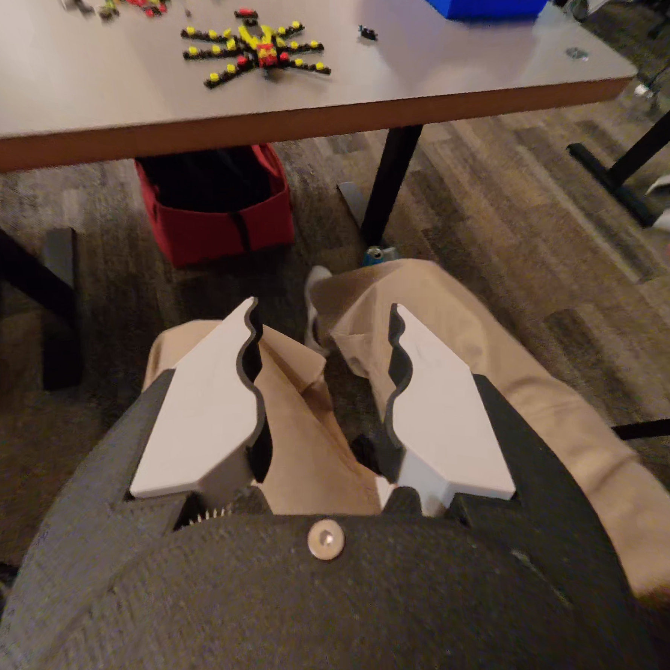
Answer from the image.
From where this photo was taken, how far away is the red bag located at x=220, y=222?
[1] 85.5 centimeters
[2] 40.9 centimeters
1

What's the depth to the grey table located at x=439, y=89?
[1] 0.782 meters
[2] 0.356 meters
2

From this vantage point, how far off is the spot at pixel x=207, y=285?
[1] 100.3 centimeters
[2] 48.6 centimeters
1

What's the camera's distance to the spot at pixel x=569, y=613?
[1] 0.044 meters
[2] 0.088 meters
1

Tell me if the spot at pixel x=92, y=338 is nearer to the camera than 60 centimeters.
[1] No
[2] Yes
1

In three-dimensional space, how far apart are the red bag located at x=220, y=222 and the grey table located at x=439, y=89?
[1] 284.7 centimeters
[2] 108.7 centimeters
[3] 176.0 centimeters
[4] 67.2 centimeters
4

